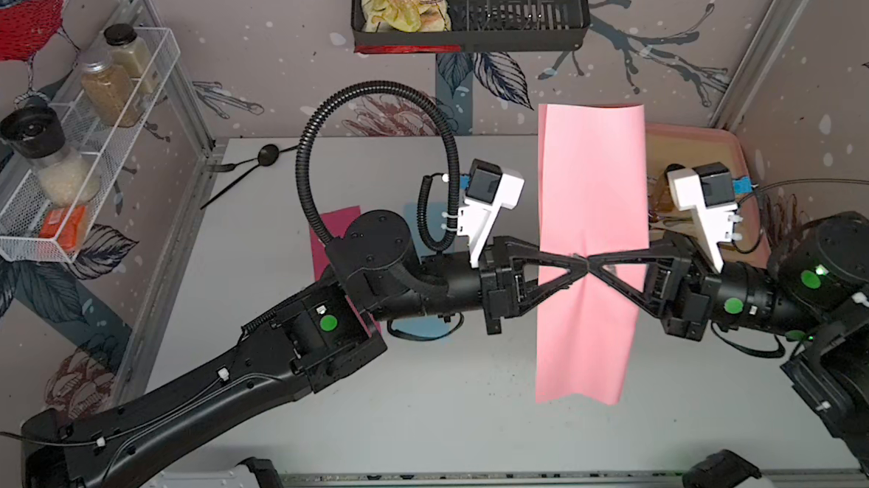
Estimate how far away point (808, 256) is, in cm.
41.8
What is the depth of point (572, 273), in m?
0.507
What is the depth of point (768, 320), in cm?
46.8
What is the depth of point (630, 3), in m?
1.056
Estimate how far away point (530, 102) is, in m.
1.232
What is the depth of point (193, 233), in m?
1.086
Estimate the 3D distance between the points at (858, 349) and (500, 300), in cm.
29.5
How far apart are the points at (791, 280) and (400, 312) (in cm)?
33.2
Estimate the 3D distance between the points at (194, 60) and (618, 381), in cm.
100.9
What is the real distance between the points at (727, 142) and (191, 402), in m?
1.195
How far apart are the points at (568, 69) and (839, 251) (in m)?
0.813
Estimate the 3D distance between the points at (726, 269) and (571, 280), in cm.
13.7
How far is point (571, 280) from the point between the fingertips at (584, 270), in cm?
1.6
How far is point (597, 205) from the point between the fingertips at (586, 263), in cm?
6.4
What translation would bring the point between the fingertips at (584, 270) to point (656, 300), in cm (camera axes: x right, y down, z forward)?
6.1, 2.5, -1.7
